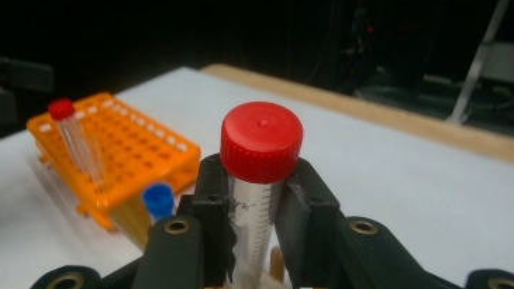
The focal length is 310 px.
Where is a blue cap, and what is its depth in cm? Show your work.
Location: (157, 195)
Opposite edges: (145, 206), (173, 196)
Apparent size = √((173 − 145)² + (206 − 196)²) = 30 px
Actual size ≈ 1.5 cm
Distance = focal length × actual size ÷ apparent size = 310 × 1.5 ÷ 30 = 15.5 cm
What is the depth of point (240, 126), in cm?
6.9
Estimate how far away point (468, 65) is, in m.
1.74
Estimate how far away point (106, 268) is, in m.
0.27
